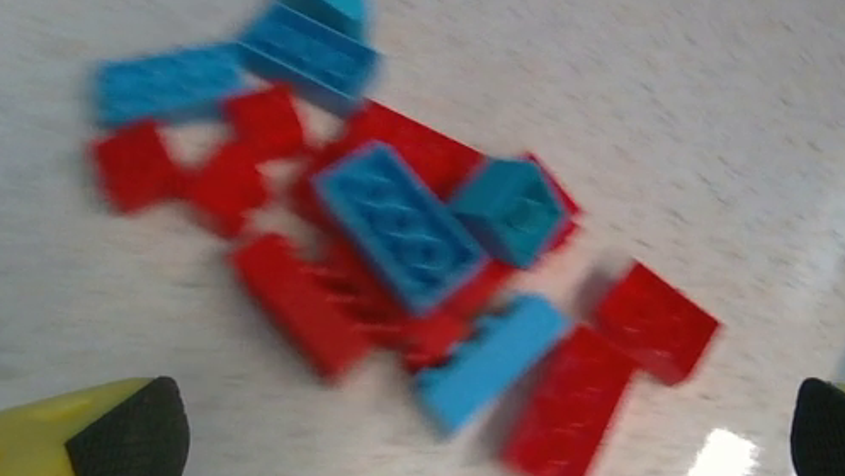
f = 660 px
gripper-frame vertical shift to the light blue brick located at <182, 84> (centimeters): 2.8 down
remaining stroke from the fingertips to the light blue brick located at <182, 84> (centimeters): 21.7
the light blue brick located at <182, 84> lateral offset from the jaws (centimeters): 14.1 left
